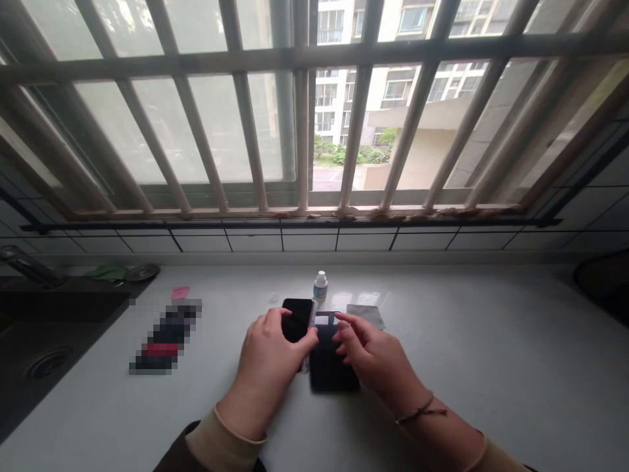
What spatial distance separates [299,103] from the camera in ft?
1.22

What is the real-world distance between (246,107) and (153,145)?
217 mm

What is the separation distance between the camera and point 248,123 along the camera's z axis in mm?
382

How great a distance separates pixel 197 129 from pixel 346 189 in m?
0.34

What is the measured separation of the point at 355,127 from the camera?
40.3 centimetres

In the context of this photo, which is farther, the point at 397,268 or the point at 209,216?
the point at 397,268

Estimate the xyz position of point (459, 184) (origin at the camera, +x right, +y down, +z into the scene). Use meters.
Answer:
(0.463, -0.222, 0.742)

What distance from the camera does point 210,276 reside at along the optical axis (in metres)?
0.56

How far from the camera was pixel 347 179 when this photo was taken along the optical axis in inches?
18.85

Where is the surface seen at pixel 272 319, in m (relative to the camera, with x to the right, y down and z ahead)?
(-0.068, 0.179, 0.330)

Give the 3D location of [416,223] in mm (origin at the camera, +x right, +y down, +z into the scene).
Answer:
(252, -43, 564)

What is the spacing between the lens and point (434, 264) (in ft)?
2.15

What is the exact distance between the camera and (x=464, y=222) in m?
0.57

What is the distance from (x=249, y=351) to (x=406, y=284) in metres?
0.43

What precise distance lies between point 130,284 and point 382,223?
2.340 feet

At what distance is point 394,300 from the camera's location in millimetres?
515

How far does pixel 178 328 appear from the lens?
407mm

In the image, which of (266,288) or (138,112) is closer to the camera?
(138,112)

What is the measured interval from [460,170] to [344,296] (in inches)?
25.99

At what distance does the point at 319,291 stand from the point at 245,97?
0.53 metres
